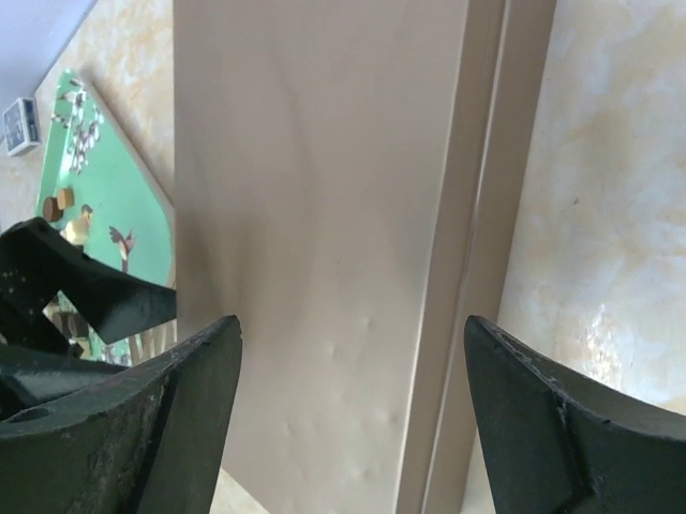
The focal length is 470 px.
For this photo, is the point at (x=87, y=203) or the point at (x=397, y=254) closer to the camera?
Answer: the point at (x=397, y=254)
I want to know how far the point at (x=87, y=203) is from the point at (x=323, y=271). Give it in cm.
Answer: ~46.3 centimetres
Give me the range from the camera to the point at (x=81, y=51). Give it in cm.
Answer: ~55.1 centimetres
Where along the depth axis is the point at (x=323, y=271), counting from the camera, in cm?
Answer: ~22.3 centimetres
What's farther from the viewpoint: the point at (x=230, y=235) or the point at (x=106, y=82)?
Answer: the point at (x=106, y=82)
What distance is the point at (x=467, y=60) from the camera at, in cm?
Answer: ~16.8 centimetres
